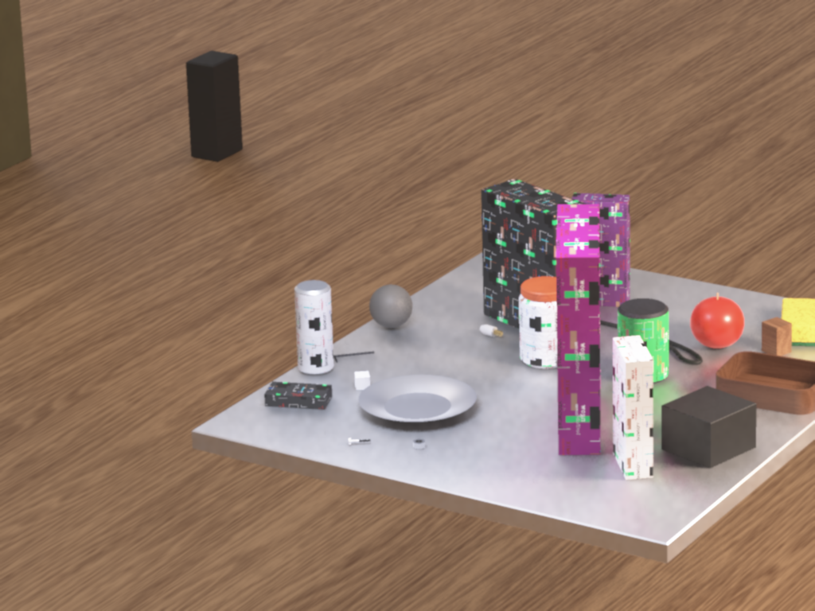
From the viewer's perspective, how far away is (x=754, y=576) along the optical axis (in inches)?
220.87

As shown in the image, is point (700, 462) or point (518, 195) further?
point (518, 195)

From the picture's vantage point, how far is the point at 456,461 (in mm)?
4360

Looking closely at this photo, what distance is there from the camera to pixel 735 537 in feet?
18.89

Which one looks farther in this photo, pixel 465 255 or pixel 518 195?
pixel 465 255

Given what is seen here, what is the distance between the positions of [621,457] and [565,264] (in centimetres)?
27.9

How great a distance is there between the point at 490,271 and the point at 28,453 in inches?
65.56

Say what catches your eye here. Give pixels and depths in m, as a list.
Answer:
- jar (538, 322): 4.626 m

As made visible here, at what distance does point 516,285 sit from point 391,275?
2267 mm

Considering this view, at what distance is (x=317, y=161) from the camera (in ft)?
25.53

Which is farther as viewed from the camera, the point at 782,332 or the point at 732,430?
the point at 782,332

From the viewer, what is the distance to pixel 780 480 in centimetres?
598.1

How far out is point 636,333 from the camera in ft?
14.96

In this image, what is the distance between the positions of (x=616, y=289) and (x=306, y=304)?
1.756ft

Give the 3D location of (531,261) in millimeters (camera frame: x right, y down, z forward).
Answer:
(187, -67, 4739)

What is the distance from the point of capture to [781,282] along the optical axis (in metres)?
6.93

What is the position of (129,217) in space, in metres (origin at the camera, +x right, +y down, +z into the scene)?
(-0.658, -0.208, 7.441)

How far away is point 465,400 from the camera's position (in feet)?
14.84
